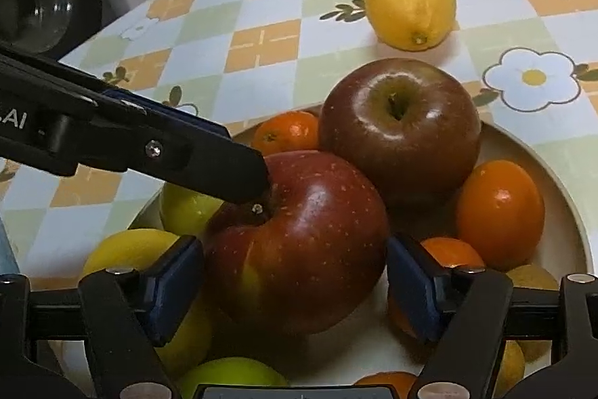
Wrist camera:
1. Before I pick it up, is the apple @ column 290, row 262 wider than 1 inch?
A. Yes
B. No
A
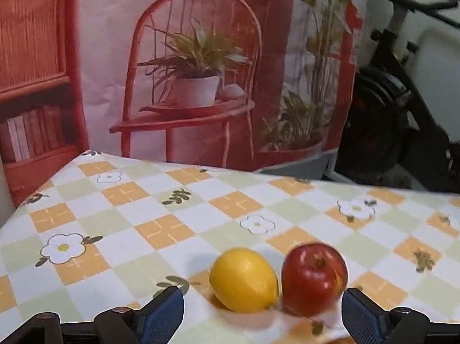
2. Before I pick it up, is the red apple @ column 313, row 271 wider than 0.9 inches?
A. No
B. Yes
B
